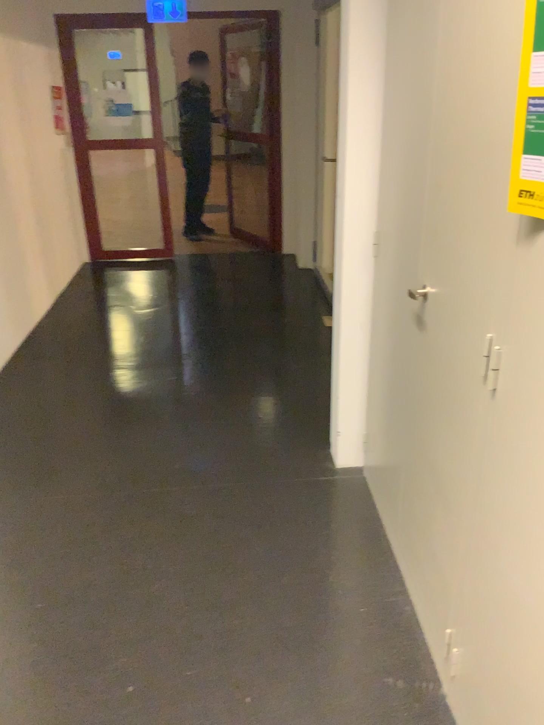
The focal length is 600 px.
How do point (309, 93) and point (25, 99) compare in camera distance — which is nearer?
point (25, 99)

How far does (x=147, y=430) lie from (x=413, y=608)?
150 centimetres

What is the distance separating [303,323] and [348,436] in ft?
5.92

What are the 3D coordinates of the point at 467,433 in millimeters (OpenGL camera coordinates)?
(426, -170, -1304)

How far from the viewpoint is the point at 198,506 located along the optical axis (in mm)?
2289

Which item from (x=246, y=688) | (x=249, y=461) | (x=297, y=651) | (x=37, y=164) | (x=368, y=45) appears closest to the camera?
(x=246, y=688)

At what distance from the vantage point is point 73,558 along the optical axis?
6.70 ft

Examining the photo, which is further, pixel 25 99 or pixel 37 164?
pixel 37 164

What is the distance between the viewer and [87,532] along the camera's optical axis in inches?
85.0

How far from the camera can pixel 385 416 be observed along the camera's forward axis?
6.36 ft

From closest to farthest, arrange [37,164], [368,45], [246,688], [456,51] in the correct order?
[456,51]
[246,688]
[368,45]
[37,164]

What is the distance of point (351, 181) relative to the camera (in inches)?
82.0

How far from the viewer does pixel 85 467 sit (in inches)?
100

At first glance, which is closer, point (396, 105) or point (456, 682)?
point (456, 682)

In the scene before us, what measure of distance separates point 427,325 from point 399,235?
35cm

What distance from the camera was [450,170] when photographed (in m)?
1.37

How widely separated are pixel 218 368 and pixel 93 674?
2.03m

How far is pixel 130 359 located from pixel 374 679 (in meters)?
2.46

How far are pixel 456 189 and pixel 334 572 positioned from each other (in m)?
1.26

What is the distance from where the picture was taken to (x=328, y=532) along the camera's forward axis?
2.14 metres

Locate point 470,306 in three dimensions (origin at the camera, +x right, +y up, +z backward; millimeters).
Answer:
(423, 103, -1278)

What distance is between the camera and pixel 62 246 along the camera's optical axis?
4957 millimetres

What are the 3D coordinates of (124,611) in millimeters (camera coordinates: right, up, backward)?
(-445, -783, -1834)
